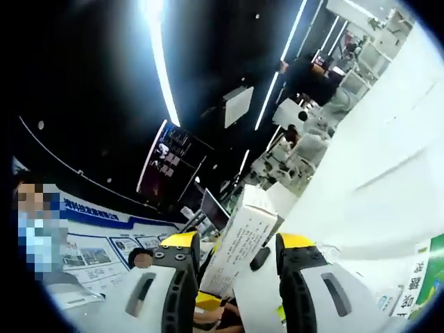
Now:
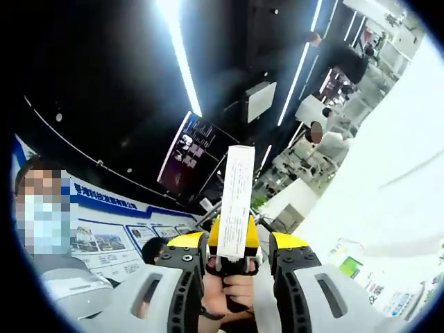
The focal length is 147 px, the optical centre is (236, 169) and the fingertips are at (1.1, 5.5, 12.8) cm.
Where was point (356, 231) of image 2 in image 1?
[333, 233]
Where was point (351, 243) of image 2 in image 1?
[325, 247]
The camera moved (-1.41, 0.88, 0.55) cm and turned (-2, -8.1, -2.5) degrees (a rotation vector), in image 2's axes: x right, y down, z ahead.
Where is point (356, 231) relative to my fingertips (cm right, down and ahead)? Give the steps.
Same point in image 1: (333, 233)
Lens distortion: too large to triangulate
Depth by eye ≈ 20.6 cm
Right of the camera ≈ 24.4 cm
Down from the camera ≈ 12.7 cm
From the fingertips = (right, down, depth) − fingertips = (24.4, 12.7, 20.6) − (1.1, 5.5, 12.8) = (23.3, 7.2, 7.8) cm
Is that point where the fingertips would close? no
